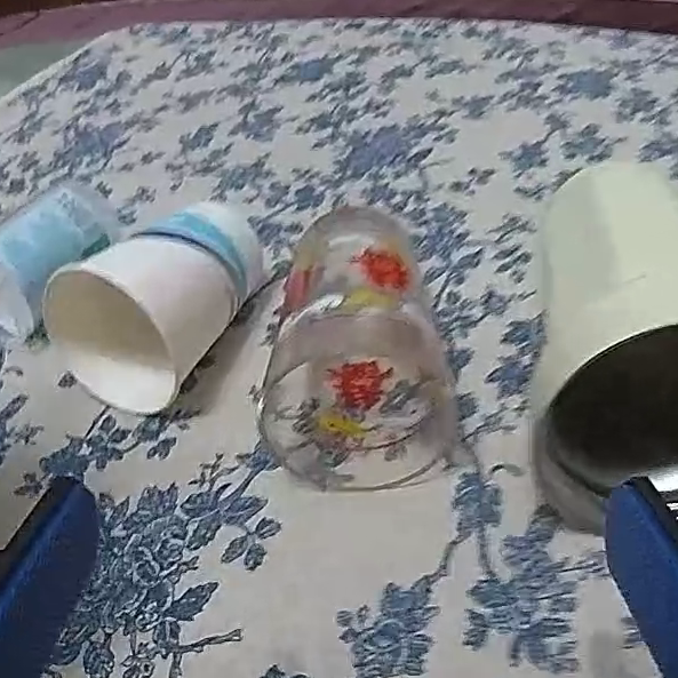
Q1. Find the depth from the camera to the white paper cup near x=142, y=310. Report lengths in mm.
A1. Somewhere near 250 mm.

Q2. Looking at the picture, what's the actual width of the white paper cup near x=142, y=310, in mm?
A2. 61 mm, roughly.

